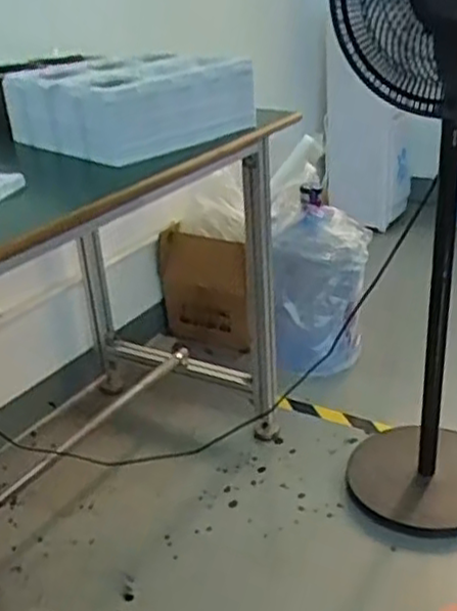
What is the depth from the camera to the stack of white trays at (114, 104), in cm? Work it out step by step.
Edges: (8, 118), (253, 104)
Real size across the view: about 41.9 cm
Apparent size = sqrt((253 - 8)^2 + (118 - 104)^2) = 245 px
Focal length: about 730 px
Distance = focal length * real size / apparent size = 730 * 41.9 / 245 = 124.8 cm
